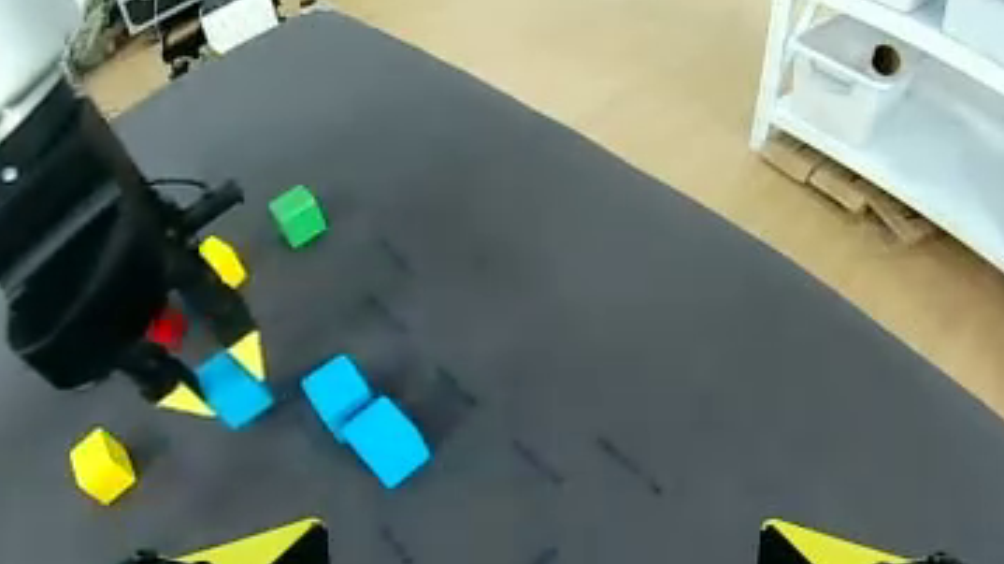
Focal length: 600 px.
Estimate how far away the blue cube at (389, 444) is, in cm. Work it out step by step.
True size ≈ 3.8 cm
Edge pixels: (363, 412), (411, 471)
Apparent size = sqrt((411 - 363)^2 + (471 - 412)^2) = 76 px
Depth = focal length * true size / apparent size = 600 * 3.8 / 76 = 30.0 cm
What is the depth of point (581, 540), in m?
0.275
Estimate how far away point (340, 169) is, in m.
0.464
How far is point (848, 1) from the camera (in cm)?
107.7
